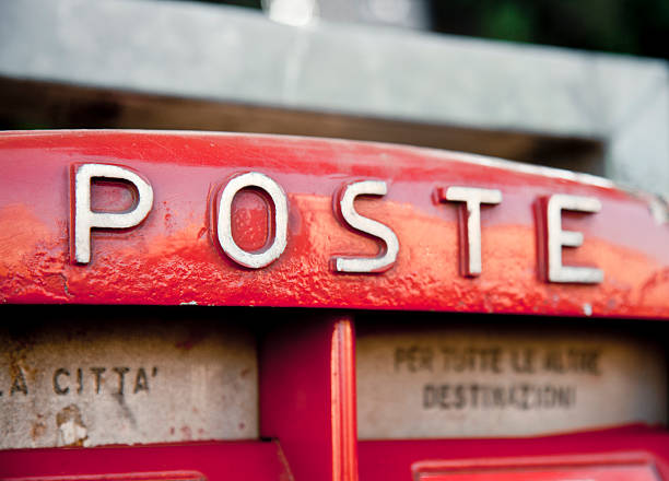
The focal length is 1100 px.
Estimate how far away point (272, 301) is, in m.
0.558
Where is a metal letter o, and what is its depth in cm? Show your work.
Pixel: (227, 220)
Opposite edges: (251, 172), (253, 268)
Span in pixels = √((253 - 251)² + (268 - 172)²) = 96 px
True span ≈ 4.8 cm
Distance from the camera = focal length × true span / span in pixels = 1100 × 4.8 / 96 = 55.0 cm
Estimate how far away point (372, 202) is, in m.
0.582
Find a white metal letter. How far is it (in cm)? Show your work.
Pixel: (103, 218)
Opposite edges: (71, 245), (131, 171)
Span in pixels = √((131 - 71)² + (245 - 171)²) = 95 px
True span ≈ 4.6 cm
Distance from the camera = focal length × true span / span in pixels = 1100 × 4.6 / 95 = 53.3 cm
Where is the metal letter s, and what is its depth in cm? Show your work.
Pixel: (366, 229)
Opposite edges: (359, 182), (372, 271)
Span in pixels = √((372 - 359)² + (271 - 182)²) = 90 px
True span ≈ 4.7 cm
Distance from the camera = focal length × true span / span in pixels = 1100 × 4.7 / 90 = 57.4 cm
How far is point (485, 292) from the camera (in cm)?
59.8
